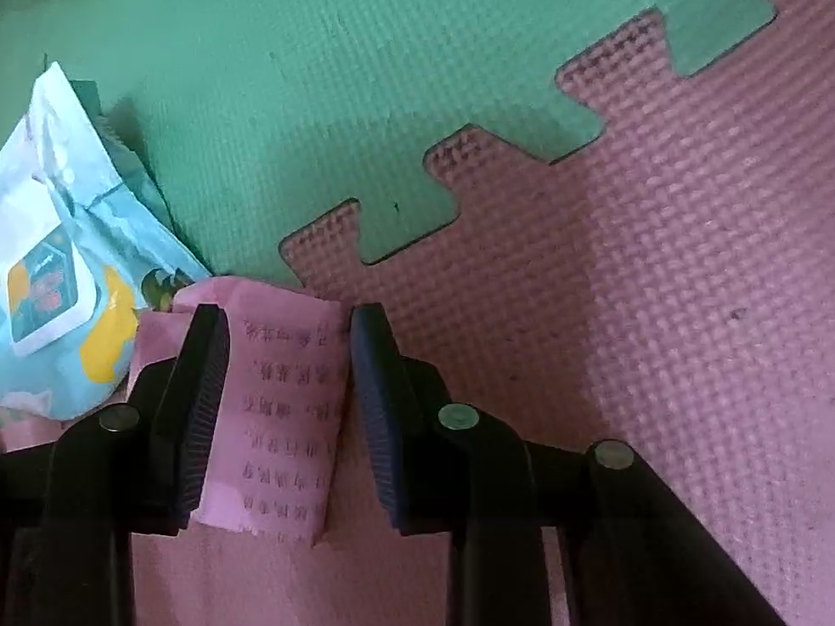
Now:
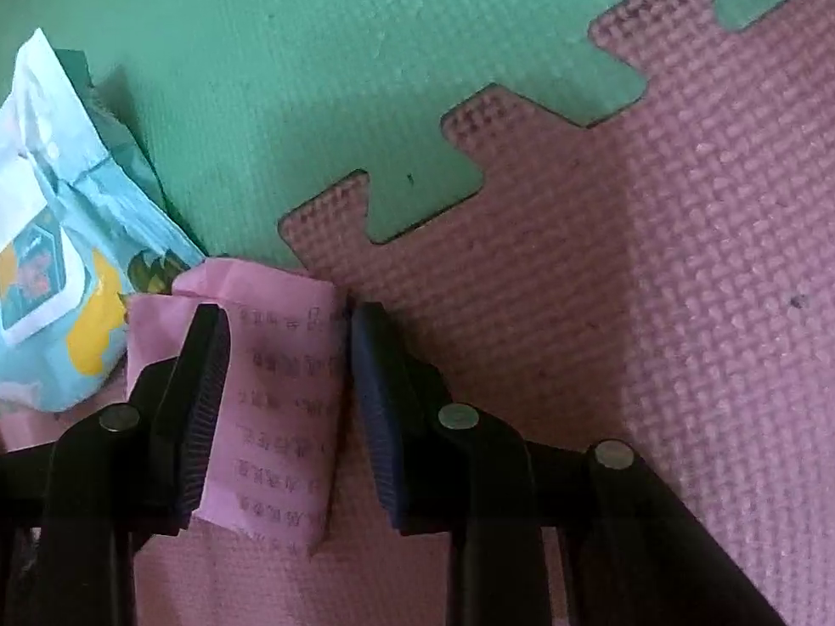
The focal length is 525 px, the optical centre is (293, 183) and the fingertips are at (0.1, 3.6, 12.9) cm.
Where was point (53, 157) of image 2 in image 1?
[69, 182]
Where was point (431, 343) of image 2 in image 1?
[416, 350]
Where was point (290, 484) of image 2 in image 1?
[298, 483]
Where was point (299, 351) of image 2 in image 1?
[301, 359]
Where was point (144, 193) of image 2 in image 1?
[154, 216]
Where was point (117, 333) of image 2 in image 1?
[129, 345]
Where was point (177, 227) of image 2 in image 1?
[185, 247]
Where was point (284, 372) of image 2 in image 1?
[288, 379]
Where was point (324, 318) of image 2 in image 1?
[329, 333]
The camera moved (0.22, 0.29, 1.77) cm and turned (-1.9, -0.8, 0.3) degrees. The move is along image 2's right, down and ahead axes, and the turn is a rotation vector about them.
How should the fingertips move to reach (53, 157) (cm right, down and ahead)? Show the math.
In image 1: (69, 182)
Lens distortion: too large to triangulate
Depth ≈ 18.0 cm
Right of the camera ≈ -8.9 cm
Down from the camera ≈ -1.0 cm
Offset = (right, down, depth) - fingertips = (-8.9, -1.0, 18.0) - (0.1, 3.6, 12.9) = (-9.0, -4.6, 5.1) cm
If I closed now, would that point be between the fingertips? no
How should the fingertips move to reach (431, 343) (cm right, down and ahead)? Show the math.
In image 1: (416, 350)
Lens distortion: too large to triangulate
Depth ≈ 11.8 cm
Right of the camera ≈ 3.3 cm
Down from the camera ≈ 3.8 cm
Offset = (right, down, depth) - fingertips = (3.3, 3.8, 11.8) - (0.1, 3.6, 12.9) = (3.2, 0.2, -1.1) cm
If I closed now, would that point be between the fingertips? maybe
